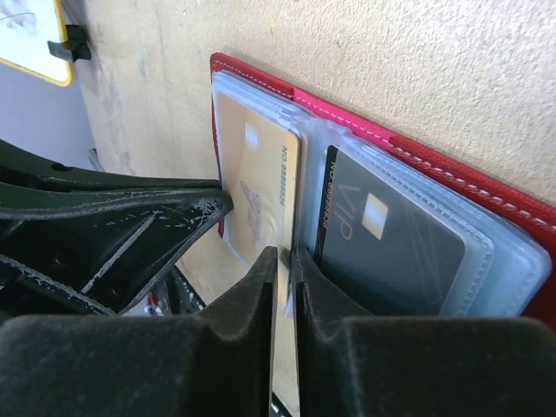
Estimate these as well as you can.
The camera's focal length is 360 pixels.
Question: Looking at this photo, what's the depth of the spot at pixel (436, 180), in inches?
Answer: 3.5 inches

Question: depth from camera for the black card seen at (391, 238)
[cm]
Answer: 9.6 centimetres

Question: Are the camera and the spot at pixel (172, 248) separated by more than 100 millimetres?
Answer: yes

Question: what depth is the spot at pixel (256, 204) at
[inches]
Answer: 6.2 inches

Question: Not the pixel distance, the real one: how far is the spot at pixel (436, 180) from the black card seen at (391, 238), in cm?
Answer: 1.9 centimetres

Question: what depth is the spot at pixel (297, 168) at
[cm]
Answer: 12.3 centimetres

